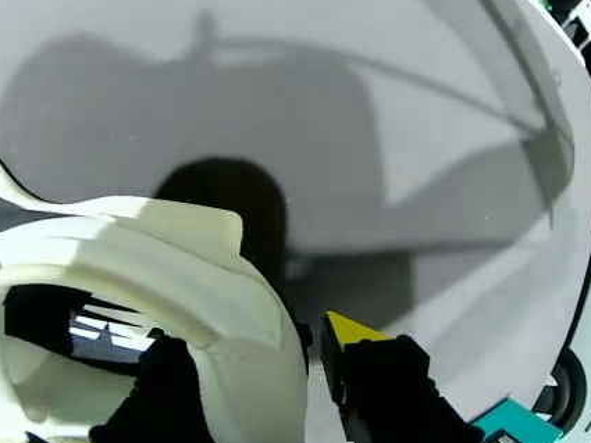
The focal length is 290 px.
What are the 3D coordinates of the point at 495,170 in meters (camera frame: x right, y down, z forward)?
(0.179, -0.044, 0.216)

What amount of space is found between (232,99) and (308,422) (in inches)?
9.35

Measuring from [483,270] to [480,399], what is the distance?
0.752 ft

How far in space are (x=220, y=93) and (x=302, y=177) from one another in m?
0.06

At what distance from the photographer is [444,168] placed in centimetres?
19.4

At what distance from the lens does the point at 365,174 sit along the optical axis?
0.17 metres

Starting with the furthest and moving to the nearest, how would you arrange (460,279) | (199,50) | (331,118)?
(460,279)
(331,118)
(199,50)

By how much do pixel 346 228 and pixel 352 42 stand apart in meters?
0.12

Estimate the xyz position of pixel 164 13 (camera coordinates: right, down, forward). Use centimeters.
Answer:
(-7.3, -11.5, 12.1)

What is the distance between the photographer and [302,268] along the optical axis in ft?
0.56

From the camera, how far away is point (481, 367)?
0.882ft

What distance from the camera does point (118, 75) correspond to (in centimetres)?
12.1

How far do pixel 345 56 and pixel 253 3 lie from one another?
0.07 metres

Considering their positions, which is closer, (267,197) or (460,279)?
(267,197)

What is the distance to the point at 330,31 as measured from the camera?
5.98 inches

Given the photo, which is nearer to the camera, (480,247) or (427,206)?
(427,206)

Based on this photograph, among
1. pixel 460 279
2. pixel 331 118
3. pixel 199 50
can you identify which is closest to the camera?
pixel 199 50

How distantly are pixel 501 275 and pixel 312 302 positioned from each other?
0.21m

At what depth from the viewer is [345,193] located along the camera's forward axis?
172 millimetres

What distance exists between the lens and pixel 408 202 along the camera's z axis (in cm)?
18.8

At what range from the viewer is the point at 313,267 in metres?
0.17

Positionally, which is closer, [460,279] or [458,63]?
[458,63]

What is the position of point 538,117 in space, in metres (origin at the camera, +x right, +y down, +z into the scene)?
(0.283, -0.116, 0.238)
